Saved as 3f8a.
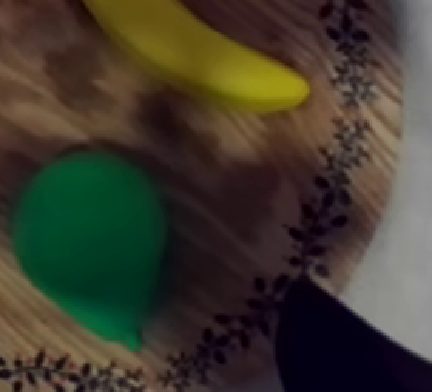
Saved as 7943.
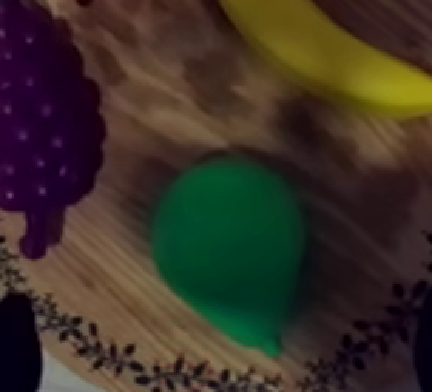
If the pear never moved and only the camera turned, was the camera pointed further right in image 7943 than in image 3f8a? no
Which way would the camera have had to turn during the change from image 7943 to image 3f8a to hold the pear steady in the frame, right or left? left
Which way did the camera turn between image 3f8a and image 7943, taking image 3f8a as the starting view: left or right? left
